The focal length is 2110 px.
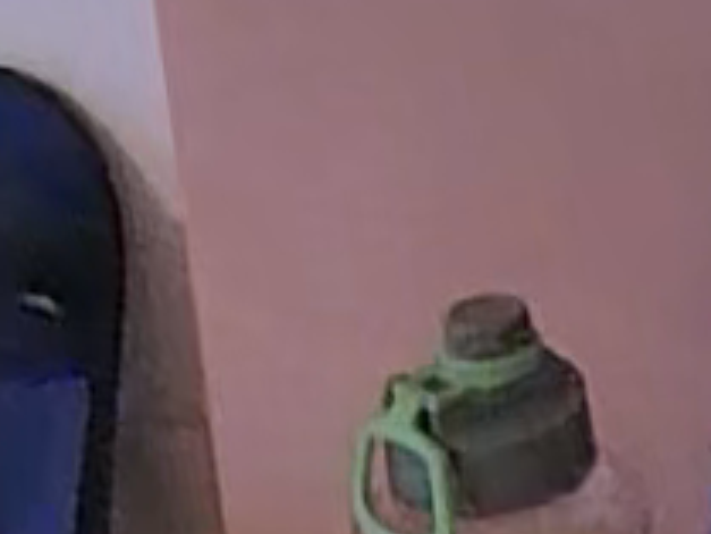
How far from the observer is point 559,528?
2.558 feet

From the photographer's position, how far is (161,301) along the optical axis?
43.55 inches

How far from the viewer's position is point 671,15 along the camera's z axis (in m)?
0.86

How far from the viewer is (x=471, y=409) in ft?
2.53

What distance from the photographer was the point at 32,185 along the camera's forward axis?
1.13 m

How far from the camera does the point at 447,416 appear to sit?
0.77 m

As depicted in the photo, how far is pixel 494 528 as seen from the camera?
767 mm
